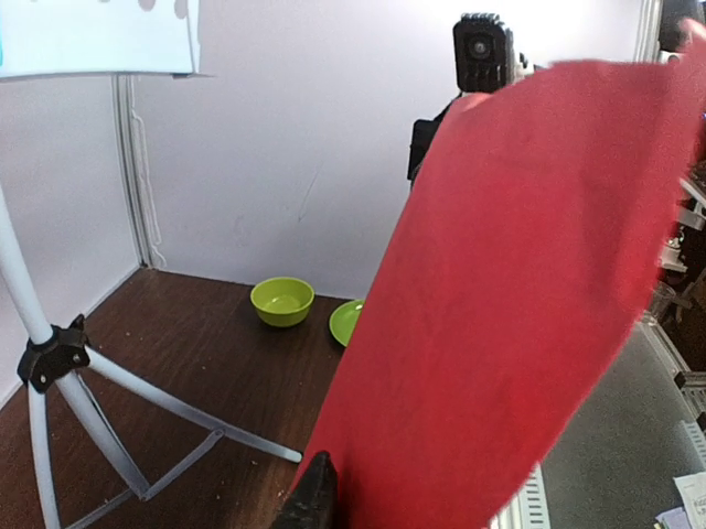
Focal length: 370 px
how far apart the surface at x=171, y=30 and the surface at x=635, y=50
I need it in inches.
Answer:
29.3 inches
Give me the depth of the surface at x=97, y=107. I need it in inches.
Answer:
22.9 inches
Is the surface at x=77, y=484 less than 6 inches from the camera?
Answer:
no
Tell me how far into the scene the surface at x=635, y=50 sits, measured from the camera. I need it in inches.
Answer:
18.7 inches
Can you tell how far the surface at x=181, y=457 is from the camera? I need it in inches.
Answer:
15.9 inches
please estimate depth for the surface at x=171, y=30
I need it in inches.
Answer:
8.2 inches
